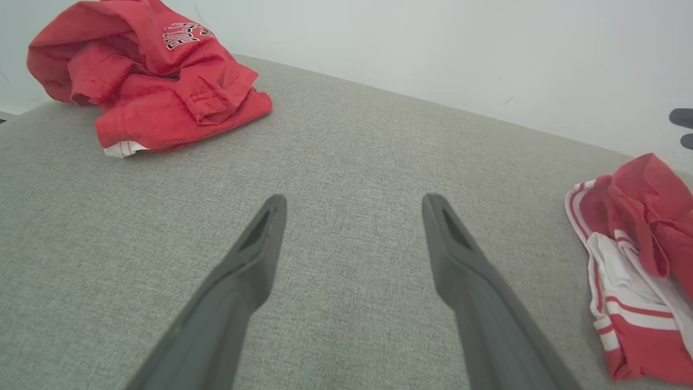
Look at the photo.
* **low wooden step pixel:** not in the image
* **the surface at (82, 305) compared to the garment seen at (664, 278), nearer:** the surface at (82, 305)
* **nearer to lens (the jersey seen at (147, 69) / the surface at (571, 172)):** the jersey seen at (147, 69)
